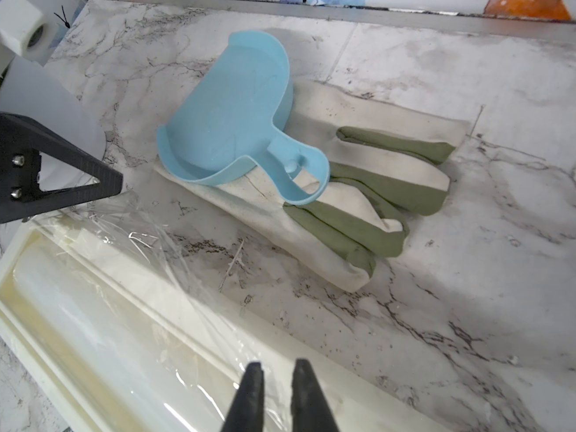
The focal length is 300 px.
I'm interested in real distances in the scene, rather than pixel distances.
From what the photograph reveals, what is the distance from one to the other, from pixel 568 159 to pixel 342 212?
5.35 inches

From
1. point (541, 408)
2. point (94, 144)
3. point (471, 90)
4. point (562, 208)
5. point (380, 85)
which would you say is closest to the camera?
point (541, 408)

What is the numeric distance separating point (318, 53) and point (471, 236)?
0.197 metres

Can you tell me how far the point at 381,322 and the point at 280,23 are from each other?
285mm

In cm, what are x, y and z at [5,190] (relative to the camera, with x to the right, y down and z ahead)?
(-16.8, -1.4, 16.3)

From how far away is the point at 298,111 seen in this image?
25.3 centimetres

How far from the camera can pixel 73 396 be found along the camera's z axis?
0.152 m

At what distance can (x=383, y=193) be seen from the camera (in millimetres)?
209

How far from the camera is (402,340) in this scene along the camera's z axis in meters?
0.187

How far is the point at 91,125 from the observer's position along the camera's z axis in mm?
322

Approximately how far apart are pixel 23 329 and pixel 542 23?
413mm

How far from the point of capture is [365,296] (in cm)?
20.1

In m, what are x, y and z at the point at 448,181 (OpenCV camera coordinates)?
(0.101, -0.020, 0.194)

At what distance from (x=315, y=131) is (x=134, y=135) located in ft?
0.731

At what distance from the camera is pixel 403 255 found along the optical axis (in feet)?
0.661

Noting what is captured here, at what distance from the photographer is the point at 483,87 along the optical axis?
0.717 feet

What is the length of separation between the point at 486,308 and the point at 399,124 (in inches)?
4.94

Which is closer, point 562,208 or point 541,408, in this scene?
point 541,408

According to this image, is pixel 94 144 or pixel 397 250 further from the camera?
pixel 94 144

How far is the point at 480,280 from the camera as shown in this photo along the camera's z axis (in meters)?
0.184

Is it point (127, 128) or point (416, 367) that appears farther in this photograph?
point (127, 128)

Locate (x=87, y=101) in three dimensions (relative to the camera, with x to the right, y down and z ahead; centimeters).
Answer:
(-28.0, -14.9, 39.0)

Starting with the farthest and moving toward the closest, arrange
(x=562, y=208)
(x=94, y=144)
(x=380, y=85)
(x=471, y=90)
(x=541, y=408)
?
(x=94, y=144)
(x=380, y=85)
(x=471, y=90)
(x=562, y=208)
(x=541, y=408)
